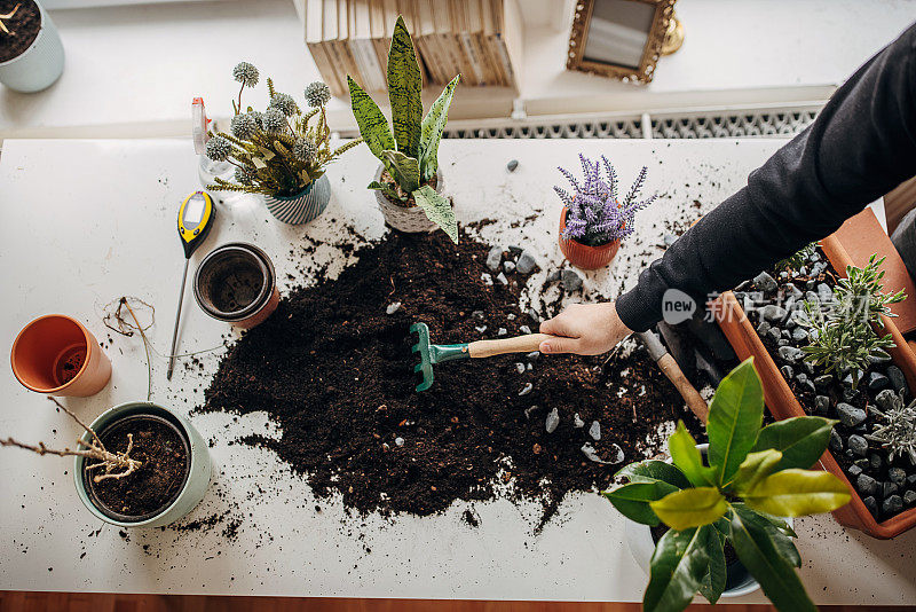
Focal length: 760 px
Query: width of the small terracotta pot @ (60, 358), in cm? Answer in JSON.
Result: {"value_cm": 11.7}
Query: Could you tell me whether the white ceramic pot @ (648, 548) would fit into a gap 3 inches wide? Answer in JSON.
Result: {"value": false}
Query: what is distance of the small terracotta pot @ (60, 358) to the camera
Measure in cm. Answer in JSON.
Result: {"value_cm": 115.1}
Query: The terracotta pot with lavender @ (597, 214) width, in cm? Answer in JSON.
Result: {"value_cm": 12.6}
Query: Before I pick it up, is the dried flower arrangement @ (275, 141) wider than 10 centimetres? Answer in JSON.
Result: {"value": true}
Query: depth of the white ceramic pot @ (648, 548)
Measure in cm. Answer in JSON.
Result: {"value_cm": 99.7}
